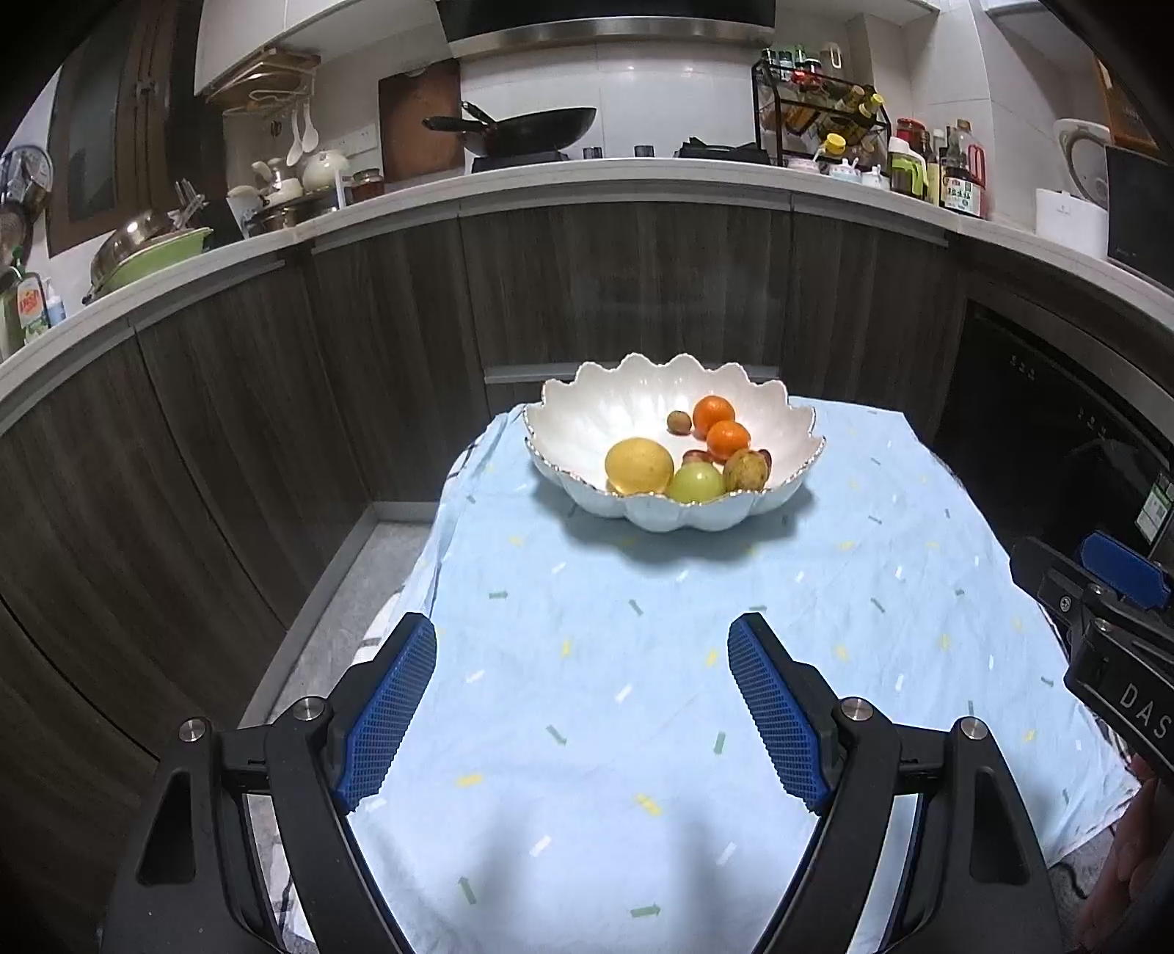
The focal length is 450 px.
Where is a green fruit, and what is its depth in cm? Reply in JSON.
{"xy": [698, 481], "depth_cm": 35.3}
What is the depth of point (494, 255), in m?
0.708
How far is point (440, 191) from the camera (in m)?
0.618
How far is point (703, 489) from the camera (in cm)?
35.2
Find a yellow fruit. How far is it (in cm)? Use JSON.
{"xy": [637, 465], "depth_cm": 36.8}
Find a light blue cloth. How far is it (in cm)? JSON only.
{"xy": [580, 780], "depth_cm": 21.3}
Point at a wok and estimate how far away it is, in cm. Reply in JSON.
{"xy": [548, 130], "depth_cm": 71.7}
